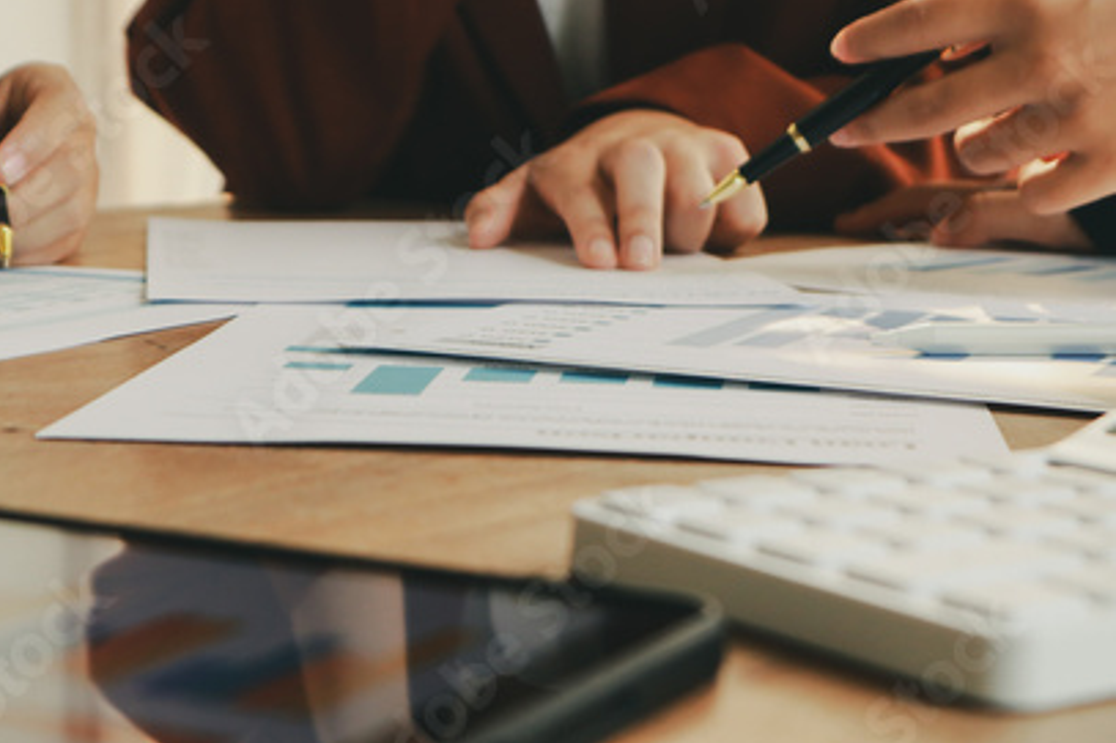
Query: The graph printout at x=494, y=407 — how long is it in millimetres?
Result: About 285 mm
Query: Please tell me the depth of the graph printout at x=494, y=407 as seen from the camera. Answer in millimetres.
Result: About 600 mm
